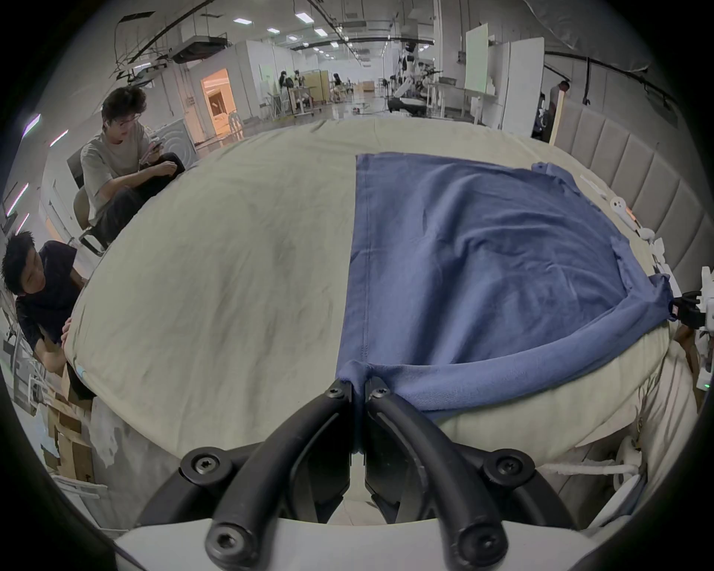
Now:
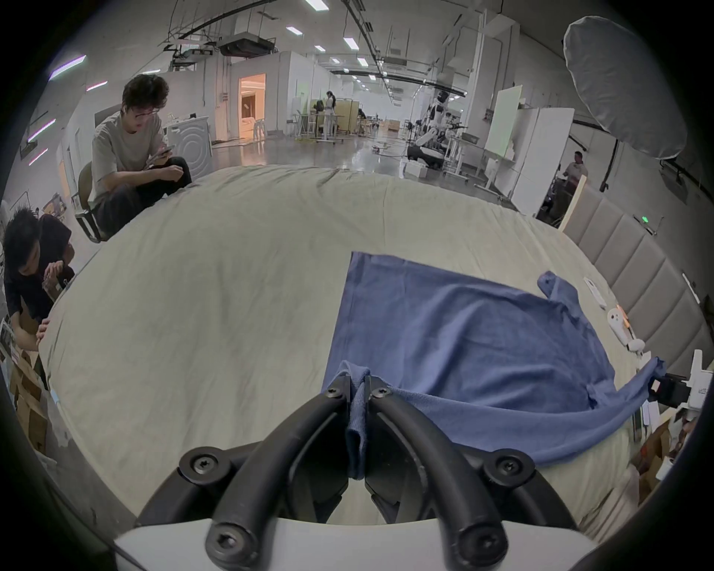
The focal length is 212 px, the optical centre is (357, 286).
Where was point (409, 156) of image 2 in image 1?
[391, 109]
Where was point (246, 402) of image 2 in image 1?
[284, 256]
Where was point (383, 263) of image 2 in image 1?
[385, 156]
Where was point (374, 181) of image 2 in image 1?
[361, 121]
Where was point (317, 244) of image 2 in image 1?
[324, 158]
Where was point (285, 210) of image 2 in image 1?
[287, 150]
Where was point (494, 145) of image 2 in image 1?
[473, 84]
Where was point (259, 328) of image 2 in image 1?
[287, 209]
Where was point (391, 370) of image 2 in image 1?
[414, 211]
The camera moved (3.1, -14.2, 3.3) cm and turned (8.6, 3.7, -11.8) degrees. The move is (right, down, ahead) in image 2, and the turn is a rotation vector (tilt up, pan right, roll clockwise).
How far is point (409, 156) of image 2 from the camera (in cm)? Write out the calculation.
Same point in image 1: (391, 109)
Lens distortion: too large to triangulate
Depth by eye ≈ 329.2 cm
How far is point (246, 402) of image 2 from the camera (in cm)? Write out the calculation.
Same point in image 1: (284, 256)
Lens distortion: too large to triangulate
Depth by eye ≈ 18.6 cm
